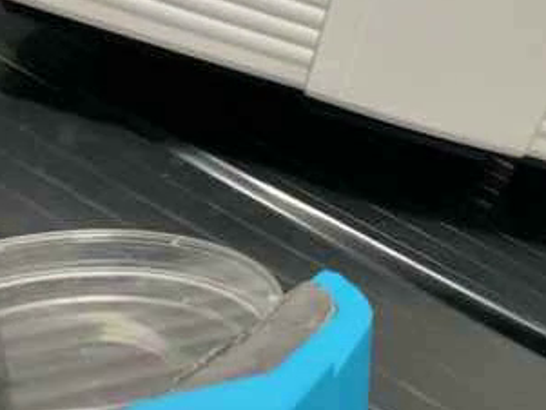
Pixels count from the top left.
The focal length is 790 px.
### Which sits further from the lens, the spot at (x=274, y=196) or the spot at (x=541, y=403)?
The spot at (x=274, y=196).

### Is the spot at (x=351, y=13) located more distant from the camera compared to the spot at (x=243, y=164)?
No.

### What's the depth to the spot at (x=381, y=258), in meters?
0.287 meters.

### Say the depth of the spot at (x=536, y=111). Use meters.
0.278 meters.

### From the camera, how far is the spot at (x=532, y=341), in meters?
0.270 meters.

